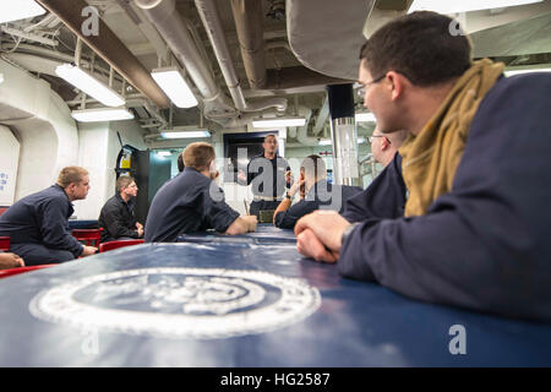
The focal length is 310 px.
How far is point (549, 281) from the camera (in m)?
0.61
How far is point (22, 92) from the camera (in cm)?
425.1
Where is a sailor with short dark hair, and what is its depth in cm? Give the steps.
Pixel: (194, 201)
Endpoints: (146, 241), (217, 175)
Size in pixels = √((217 - 146)² + (241 - 175)²) = 97 px
True size ≈ 58.0 cm
Distance from the camera = focal length · true size / size in pixels = 310 · 58.0 / 97 = 185.4 cm
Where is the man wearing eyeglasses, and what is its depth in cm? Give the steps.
Pixel: (120, 213)
Endpoints: (116, 239), (126, 175)
Size in pixels = √((126 - 116)² + (239 - 175)²) = 65 px
True size ≈ 71.5 cm
Distance from the camera = focal length · true size / size in pixels = 310 · 71.5 / 65 = 341.0 cm
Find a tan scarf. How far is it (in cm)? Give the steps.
Pixel: (445, 139)
Endpoints: (404, 214), (487, 59)
Size in pixels = √((487 - 404)² + (214 - 59)²) = 176 px
True size ≈ 47.0 cm
Distance from the camera = focal length · true size / size in pixels = 310 · 47.0 / 176 = 82.8 cm
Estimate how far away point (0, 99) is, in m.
3.88
